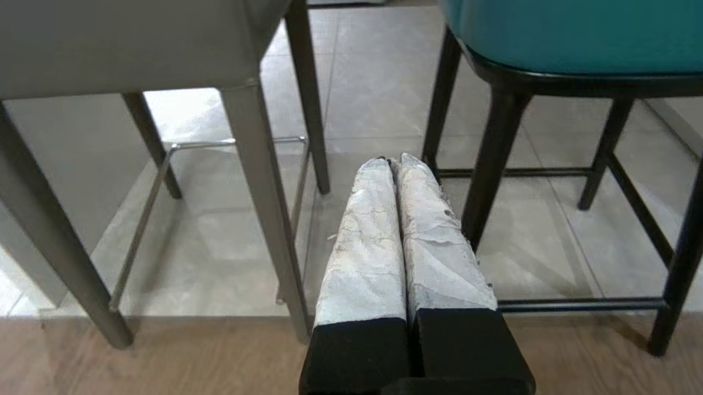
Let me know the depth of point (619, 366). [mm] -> About 773 millimetres
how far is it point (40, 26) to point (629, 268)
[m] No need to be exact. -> About 1.09 metres
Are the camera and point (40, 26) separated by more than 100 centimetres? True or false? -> False
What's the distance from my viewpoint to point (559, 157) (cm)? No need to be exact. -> About 122 centimetres
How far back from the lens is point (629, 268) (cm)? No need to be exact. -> About 93 centimetres
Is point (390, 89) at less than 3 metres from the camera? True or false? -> True
